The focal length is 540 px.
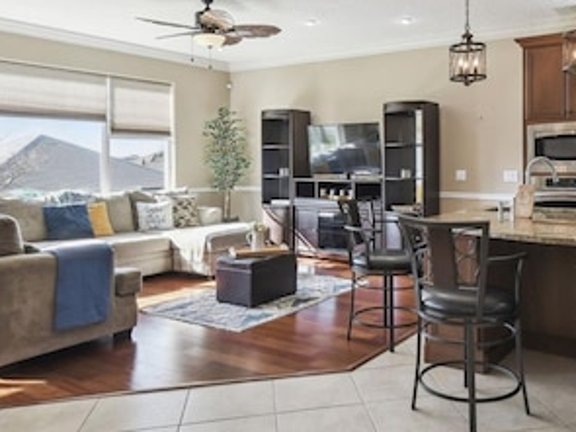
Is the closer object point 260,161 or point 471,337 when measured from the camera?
point 471,337

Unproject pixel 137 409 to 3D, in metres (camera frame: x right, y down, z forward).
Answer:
(-0.75, 1.00, 3.17)

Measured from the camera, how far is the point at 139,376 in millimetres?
3648

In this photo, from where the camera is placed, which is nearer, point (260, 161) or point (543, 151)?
point (543, 151)

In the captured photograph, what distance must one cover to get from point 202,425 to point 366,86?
16.8 ft

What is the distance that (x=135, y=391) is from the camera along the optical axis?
11.2 feet

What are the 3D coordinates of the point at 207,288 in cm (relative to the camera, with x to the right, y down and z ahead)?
(-75, 71, 588)

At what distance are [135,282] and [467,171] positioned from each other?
3.80 metres

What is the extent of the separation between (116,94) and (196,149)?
1.34m

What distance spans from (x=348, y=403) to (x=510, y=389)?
3.00 feet

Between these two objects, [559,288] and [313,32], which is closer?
[559,288]

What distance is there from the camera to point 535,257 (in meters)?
3.26

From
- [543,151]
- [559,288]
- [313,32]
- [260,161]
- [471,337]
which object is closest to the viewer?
[471,337]

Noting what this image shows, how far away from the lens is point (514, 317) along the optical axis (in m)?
2.63

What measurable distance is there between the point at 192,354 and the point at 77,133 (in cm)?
415

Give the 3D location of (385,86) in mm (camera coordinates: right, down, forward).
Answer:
(1289, -1681, 6797)

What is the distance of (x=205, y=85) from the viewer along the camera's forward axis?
8238 mm

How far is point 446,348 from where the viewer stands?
3.37 meters

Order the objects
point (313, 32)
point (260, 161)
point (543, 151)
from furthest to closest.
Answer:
point (260, 161)
point (313, 32)
point (543, 151)

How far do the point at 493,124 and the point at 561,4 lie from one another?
154 cm

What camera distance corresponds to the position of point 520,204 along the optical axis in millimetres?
3235

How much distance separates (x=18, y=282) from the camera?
3836 millimetres

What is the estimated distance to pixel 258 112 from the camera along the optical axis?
324 inches
